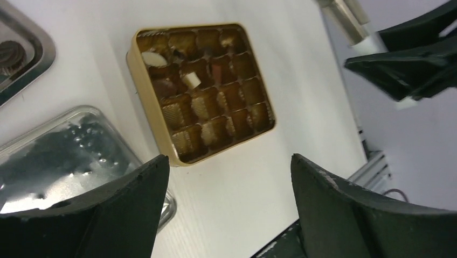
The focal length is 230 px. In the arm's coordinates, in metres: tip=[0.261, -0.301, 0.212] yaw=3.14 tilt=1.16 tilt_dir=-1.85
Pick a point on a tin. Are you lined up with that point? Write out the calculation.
Tin: at (151, 102)
Where the gripper would land, going straight down: (152, 168)
Gap right in the picture ~ -0.016 m
Gap up in the picture ~ 0.081 m
Picture right, in the arm's axes = (cos(yaw), sin(yaw)) = (cos(3.14), sin(3.14)) = (-1.000, 0.002)
Picture up, in the arm's axes = (-sin(yaw), cos(yaw)) = (-0.002, -1.000)
Move = gap right * picture right + gap up * picture up = -0.016 * (-1.000, 0.002) + 0.081 * (-0.002, -1.000) = (0.016, -0.081) m
Target = tip + move = (0.261, -0.301) + (0.016, -0.081) = (0.277, -0.382) m
Length of the move = sqrt(0.016**2 + (-0.081)**2) = 0.083 m
Lined up (within 0.02 m)? 0.083 >= 0.02, so no
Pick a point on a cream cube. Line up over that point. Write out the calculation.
Cream cube: at (191, 81)
Where the gripper would land, going straight down: (152, 168)
Gap right in the picture ~ 0.036 m
Gap up in the picture ~ 0.120 m
Picture right, in the arm's axes = (cos(yaw), sin(yaw)) = (cos(3.14), sin(3.14)) = (-1.000, 0.002)
Picture up, in the arm's axes = (-sin(yaw), cos(yaw)) = (-0.002, -1.000)
Move = gap right * picture right + gap up * picture up = 0.036 * (-1.000, 0.002) + 0.120 * (-0.002, -1.000) = (-0.036, -0.120) m
Target = tip + move = (0.261, -0.301) + (-0.036, -0.120) = (0.225, -0.421) m
Length of the move = sqrt((-0.036)**2 + (-0.120)**2) = 0.125 m
Lined up before the move (within 0.02 m)? 0.125 >= 0.02, so no
